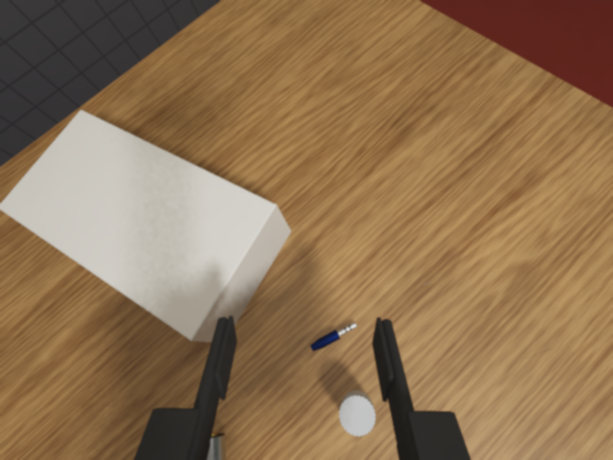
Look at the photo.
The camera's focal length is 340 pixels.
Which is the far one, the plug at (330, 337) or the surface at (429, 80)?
surface at (429, 80)
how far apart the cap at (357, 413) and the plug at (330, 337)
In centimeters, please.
4.9
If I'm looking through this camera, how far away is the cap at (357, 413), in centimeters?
18.7
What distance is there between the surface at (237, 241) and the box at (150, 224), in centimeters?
6.1
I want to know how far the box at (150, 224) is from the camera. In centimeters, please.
22.0
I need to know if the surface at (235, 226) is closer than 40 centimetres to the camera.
yes
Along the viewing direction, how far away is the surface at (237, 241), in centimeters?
20.7
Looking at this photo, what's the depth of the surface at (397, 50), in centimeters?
30.6
